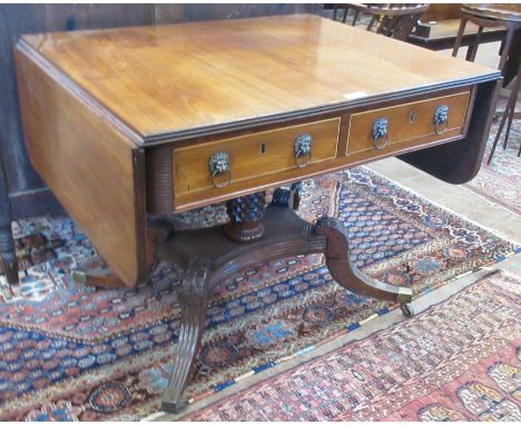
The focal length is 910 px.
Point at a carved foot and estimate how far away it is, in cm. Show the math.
Pixel: (187, 336)
Opposite edges: (173, 412), (200, 266)
Apparent size = √((200 - 173)² + (412 - 266)²) = 148 px
Actual size ≈ 40.0 cm
Distance from the camera = focal length · actual size / apparent size = 910 · 40.0 / 148 = 245.9 cm
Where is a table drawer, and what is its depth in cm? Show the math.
Pixel: (252, 157)
Opposite edges: (174, 177), (337, 136)
Apparent size = √((337 - 174)² + (177 - 136)²) = 168 px
Actual size ≈ 40.0 cm
Distance from the camera = focal length · actual size / apparent size = 910 · 40.0 / 168 = 216.7 cm
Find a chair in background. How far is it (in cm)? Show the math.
Pixel: (384, 17)
Opposite edges: (333, 13), (418, 19)
Apparent size = √((418 - 333)² + (19 - 13)²) = 85 px
Actual size ≈ 36.2 cm
Distance from the camera = focal length · actual size / apparent size = 910 · 36.2 / 85 = 387.6 cm
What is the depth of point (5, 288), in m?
2.79
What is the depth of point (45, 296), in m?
2.77
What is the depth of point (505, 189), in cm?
372.0
